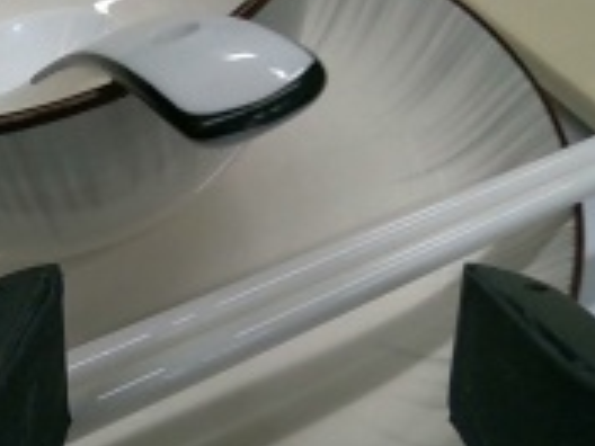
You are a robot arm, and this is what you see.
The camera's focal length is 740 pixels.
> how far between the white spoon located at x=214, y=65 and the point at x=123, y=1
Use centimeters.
11.0 cm
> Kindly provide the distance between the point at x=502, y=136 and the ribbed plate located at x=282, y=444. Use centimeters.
8.0 cm
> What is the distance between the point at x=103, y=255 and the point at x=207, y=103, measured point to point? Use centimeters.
9.6 cm
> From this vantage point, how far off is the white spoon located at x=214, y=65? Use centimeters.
8.1 cm
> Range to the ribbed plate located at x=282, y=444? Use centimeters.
13.7 cm
